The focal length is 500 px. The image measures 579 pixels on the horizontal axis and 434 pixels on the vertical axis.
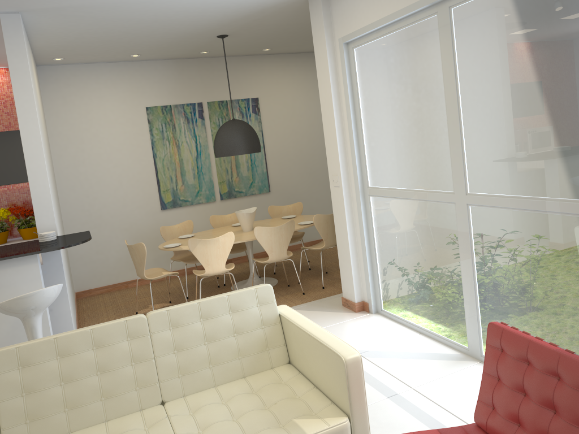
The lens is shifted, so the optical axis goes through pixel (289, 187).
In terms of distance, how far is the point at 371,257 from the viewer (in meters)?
4.93

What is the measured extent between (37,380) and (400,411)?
2156 mm

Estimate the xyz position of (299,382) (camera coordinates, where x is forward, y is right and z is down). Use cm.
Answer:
(284, 6, 111)

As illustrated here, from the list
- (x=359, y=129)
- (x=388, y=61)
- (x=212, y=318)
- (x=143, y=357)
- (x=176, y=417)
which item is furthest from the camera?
(x=359, y=129)

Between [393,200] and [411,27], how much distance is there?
148 cm

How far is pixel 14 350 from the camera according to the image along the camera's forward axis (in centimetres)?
259

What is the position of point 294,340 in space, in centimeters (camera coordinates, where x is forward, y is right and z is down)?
(298, 3, 91)

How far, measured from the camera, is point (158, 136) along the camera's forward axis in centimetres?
725

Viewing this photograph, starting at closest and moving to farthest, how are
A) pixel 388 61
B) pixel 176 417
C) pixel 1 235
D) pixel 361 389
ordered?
pixel 361 389, pixel 176 417, pixel 388 61, pixel 1 235

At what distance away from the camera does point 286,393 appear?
2.75 metres

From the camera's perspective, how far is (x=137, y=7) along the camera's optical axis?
15.2 ft

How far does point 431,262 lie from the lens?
412 cm

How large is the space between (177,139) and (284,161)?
5.74 ft

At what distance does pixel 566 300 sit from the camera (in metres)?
3.01

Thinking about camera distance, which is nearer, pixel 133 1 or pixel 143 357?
pixel 143 357

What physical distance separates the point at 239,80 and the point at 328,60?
10.3ft

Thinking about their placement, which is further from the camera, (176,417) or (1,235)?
(1,235)

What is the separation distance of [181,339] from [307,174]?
5555 millimetres

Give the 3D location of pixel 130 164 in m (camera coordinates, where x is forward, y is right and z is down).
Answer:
(7.13, -2.27, -0.33)

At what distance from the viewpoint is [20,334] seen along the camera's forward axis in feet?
12.7

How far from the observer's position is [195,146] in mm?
7473

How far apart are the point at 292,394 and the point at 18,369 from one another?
1438mm

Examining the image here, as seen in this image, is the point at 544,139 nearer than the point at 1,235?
Yes
